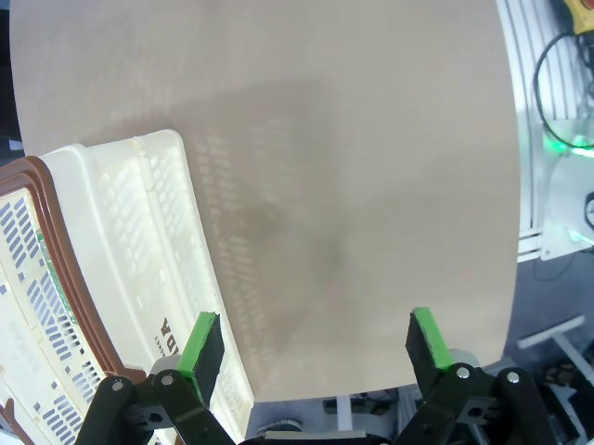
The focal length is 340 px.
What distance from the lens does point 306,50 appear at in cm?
29.0

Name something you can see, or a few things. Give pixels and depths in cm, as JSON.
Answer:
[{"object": "basket", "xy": [120, 268], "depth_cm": 19.5}]

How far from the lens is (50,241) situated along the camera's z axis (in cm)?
14.3

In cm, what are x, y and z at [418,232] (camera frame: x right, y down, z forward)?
(13.0, 0.4, 34.4)

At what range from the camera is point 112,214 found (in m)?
0.196

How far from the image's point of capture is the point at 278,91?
0.998ft

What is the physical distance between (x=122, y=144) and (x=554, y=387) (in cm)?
234.4

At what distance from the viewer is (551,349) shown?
1.413 meters

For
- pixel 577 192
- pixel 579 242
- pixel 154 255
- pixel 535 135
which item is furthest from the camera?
pixel 579 242

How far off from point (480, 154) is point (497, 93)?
70 mm

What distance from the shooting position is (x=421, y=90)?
0.970 feet

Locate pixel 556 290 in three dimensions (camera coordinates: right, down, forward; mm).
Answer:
(1316, 316, 1324)

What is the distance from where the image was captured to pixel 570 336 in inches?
54.73

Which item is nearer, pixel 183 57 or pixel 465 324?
pixel 183 57

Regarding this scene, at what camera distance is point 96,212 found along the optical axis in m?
0.173

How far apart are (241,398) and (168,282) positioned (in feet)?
0.722

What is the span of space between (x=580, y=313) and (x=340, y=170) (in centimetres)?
194.7

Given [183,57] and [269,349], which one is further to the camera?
[269,349]
